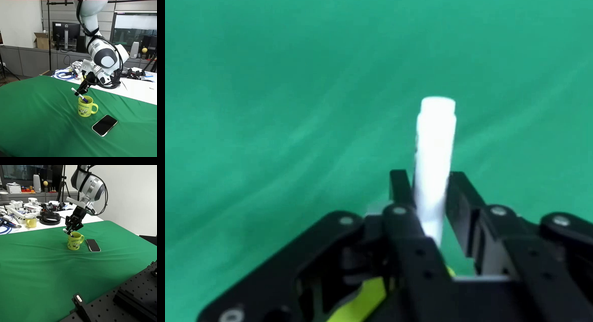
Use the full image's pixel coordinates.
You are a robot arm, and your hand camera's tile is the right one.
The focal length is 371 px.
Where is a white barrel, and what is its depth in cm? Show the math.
Pixel: (435, 151)
Edge pixels: (415, 169), (449, 172)
Size in the image = sqrt((449 - 415)**2 + (172 - 169)**2) = 34 px
True size ~ 1.4 cm
Distance from the camera = focal length * true size / size in the image = 371 * 1.4 / 34 = 15.3 cm
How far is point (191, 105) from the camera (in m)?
0.300
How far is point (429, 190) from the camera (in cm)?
15.6
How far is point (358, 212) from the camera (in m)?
0.282
